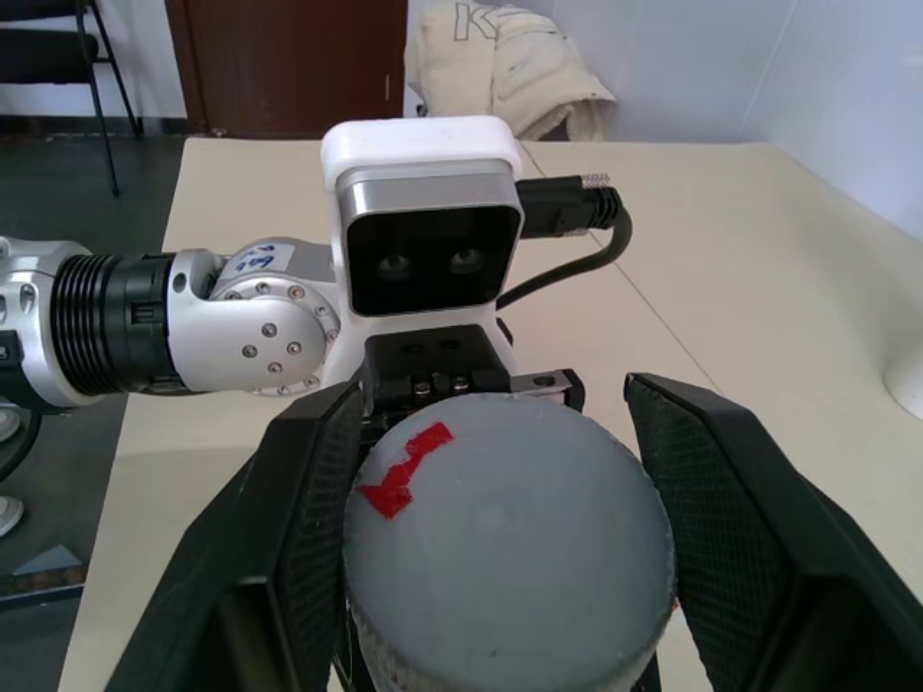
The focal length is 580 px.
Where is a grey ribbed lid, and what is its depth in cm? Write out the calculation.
Pixel: (521, 575)
Opposite edges: (346, 543), (671, 543)
Size in the image = 671 − 346 = 325 px
Real size ≈ 4.4 cm
Distance = focal length × real size / size in the image = 580 × 4.4 / 325 = 7.9 cm
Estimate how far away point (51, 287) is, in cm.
19.8
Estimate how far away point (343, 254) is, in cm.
13.7
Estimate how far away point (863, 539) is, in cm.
6.1
